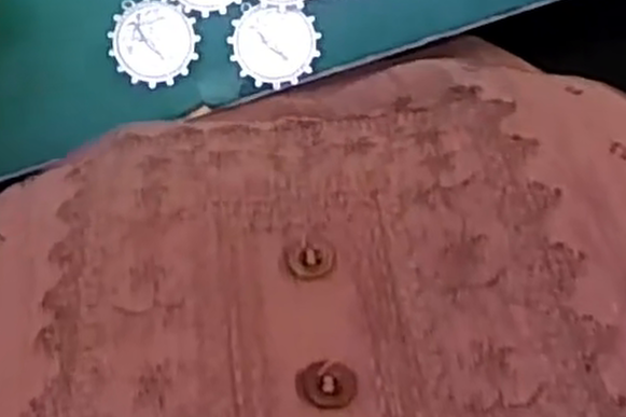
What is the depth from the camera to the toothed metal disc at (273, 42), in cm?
33.0
